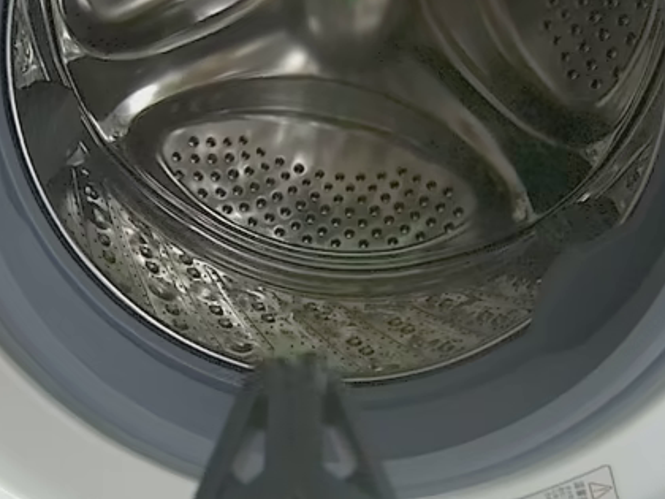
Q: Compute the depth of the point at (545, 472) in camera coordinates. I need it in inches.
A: 14.6in
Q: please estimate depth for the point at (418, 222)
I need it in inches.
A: 29.1in
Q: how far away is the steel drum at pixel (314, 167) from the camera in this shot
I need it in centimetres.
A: 71.5cm
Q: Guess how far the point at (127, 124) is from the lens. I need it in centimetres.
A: 70.5cm
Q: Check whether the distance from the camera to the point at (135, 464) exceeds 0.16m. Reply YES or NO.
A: YES
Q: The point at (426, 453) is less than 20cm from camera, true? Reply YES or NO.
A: NO
